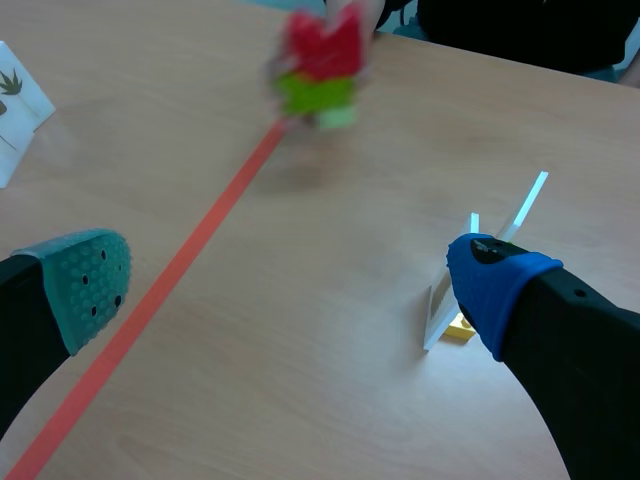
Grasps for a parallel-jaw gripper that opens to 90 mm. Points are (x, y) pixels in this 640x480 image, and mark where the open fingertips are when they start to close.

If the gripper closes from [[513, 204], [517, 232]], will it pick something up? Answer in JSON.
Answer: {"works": false, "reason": "too_narrow"}

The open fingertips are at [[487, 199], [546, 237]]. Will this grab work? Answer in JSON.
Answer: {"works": true}

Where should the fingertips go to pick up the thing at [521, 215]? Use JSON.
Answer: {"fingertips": [[499, 210], [532, 226]]}

